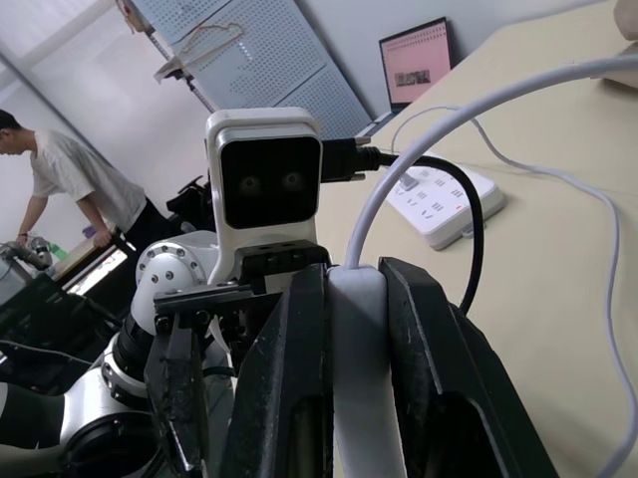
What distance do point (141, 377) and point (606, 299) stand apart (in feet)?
1.064

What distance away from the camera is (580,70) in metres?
0.090

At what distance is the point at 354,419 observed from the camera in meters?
0.090

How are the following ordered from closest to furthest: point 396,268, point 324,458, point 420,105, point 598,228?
point 324,458 < point 396,268 < point 598,228 < point 420,105

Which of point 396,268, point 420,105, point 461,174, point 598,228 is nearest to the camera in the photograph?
point 396,268

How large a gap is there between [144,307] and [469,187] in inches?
8.55

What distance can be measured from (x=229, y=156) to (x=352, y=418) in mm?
100

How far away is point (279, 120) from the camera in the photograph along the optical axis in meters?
0.161

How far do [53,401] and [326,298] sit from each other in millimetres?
315

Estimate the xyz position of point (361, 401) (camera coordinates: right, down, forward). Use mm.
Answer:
(11, 37, 89)

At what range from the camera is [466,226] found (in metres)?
0.411

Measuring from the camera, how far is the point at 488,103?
9.5cm

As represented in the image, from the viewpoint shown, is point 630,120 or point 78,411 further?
point 630,120

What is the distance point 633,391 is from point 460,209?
0.740ft

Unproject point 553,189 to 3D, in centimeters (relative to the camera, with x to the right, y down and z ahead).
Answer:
(23.8, -4.8, 38.6)

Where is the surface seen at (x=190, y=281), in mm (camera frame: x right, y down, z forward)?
(-78, 28, 251)

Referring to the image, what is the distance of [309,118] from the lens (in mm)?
167

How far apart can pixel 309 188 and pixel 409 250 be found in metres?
0.291

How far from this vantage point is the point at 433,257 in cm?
40.4

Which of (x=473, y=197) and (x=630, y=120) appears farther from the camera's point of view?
(x=630, y=120)

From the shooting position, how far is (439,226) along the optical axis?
0.404 m

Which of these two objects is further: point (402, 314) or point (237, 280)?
point (237, 280)

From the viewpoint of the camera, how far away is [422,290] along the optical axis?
0.075 meters
